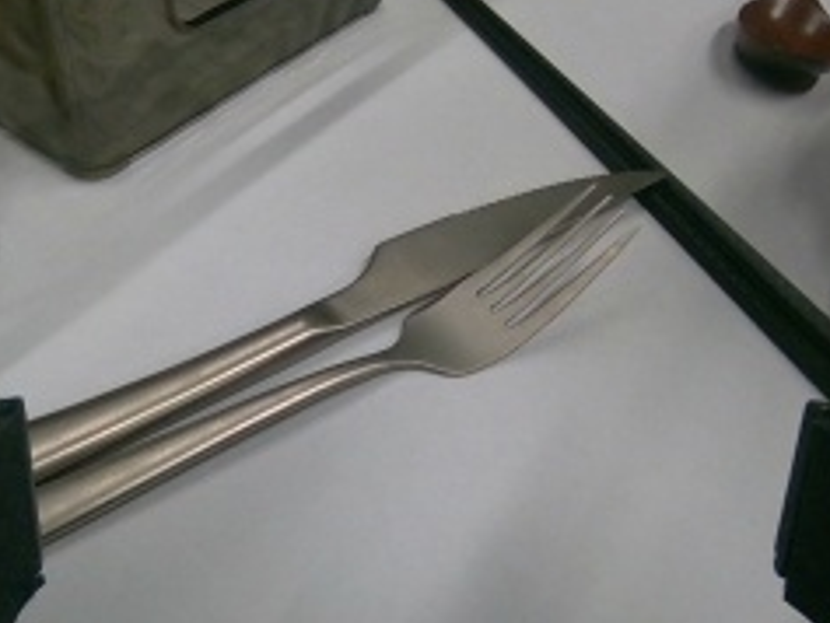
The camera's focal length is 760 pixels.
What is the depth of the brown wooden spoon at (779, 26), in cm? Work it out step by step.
Real span ~ 3.3 cm
Endpoints: (738, 43), (822, 9)
Apparent span = sqrt((822 - 738)**2 + (43 - 9)**2) = 91 px
Depth = focal length * real span / apparent span = 760 * 3.3 / 91 = 27.6 cm
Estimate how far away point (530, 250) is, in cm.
21.1
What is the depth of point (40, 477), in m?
0.154
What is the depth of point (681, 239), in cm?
22.3
